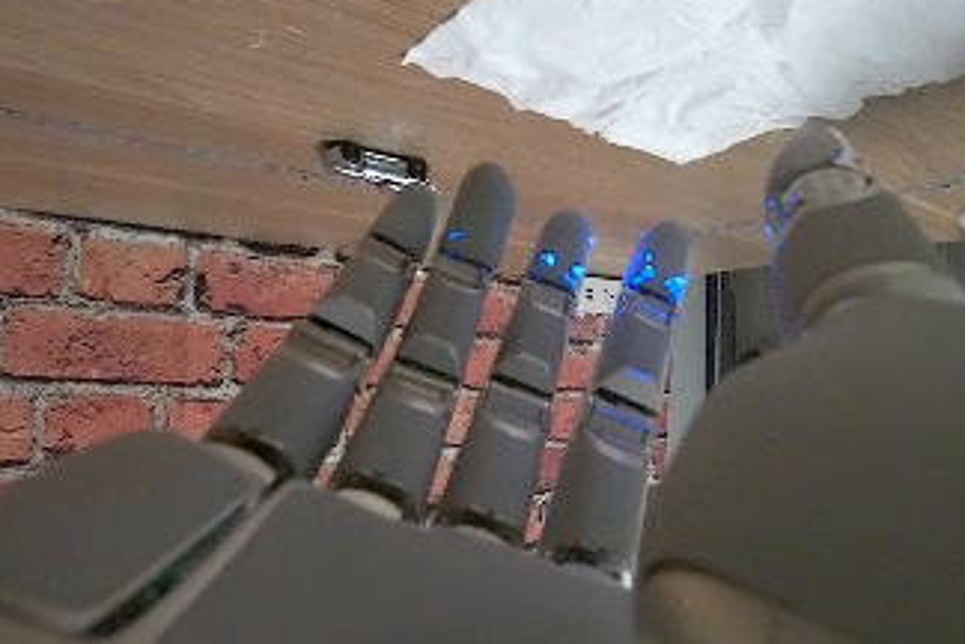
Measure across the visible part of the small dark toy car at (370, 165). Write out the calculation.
Actual size: about 6.7 cm
Opposite edges: (320, 154), (428, 179)
Size in pixels = sqrt((428 - 320)^2 + (179 - 154)^2) = 111 px
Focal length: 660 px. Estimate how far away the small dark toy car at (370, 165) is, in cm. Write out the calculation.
Distance = focal length * actual size / size in pixels = 660 * 6.7 / 111 = 39.8 cm
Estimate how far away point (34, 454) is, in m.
0.589
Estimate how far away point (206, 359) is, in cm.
67.5
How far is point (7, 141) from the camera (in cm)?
40.4
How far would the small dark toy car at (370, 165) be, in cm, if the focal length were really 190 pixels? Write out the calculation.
Distance = focal length * actual size / size in pixels = 190 * 6.7 / 111 = 11.5 cm
